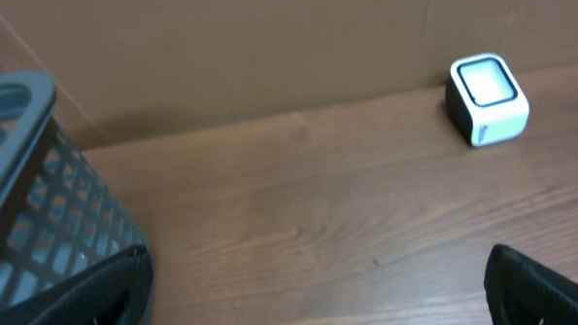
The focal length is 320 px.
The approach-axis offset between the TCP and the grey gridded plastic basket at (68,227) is 14.9 cm.
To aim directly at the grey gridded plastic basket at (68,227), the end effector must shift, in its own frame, down.
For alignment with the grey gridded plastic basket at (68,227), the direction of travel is left.
